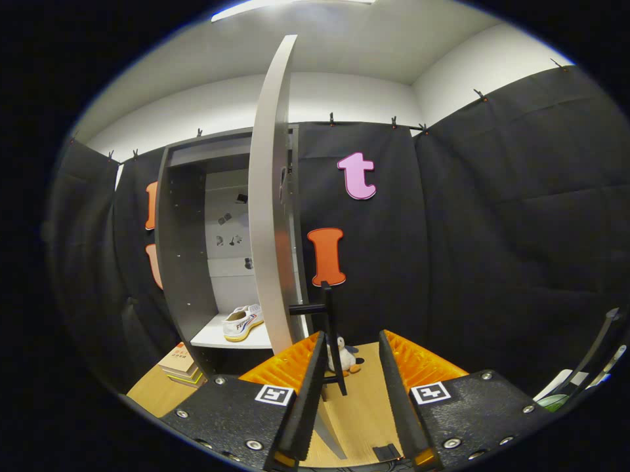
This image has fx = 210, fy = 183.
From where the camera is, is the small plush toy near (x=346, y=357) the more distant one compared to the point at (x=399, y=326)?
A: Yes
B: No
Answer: B
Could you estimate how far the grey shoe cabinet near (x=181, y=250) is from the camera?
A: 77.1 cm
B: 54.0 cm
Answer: B
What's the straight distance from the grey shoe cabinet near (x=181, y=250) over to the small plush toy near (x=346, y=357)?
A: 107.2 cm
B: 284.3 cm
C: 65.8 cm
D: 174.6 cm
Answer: C
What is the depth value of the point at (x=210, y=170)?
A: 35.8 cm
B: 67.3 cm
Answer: B
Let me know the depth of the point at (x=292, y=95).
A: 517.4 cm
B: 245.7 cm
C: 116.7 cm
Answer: C
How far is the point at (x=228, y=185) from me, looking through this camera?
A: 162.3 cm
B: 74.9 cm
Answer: B
